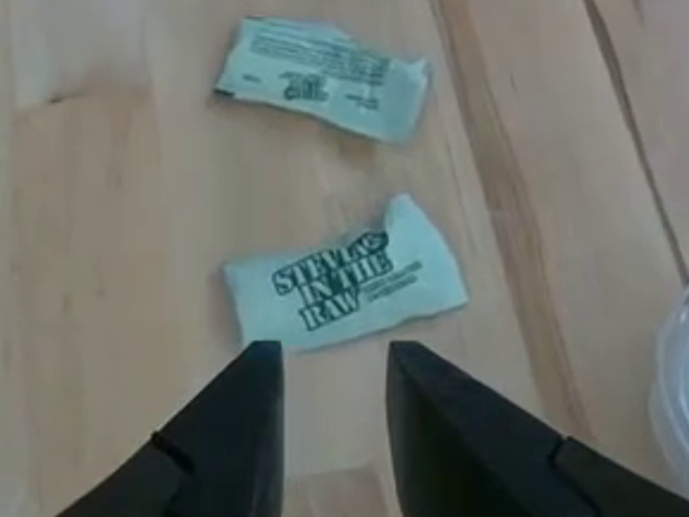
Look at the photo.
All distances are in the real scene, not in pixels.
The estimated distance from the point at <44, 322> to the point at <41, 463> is 3.8 cm.
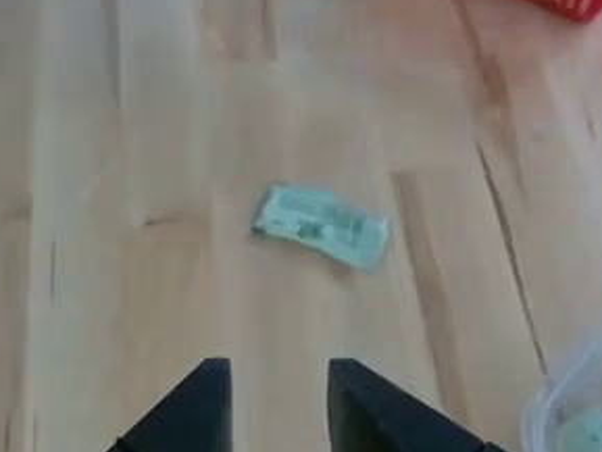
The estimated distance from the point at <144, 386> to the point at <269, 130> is 14.3 cm.
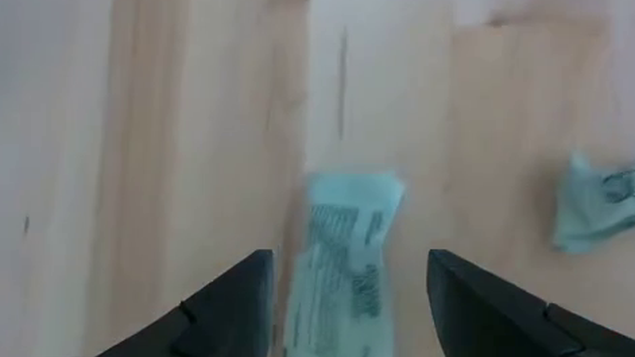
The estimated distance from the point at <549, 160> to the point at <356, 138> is 5.4 cm.
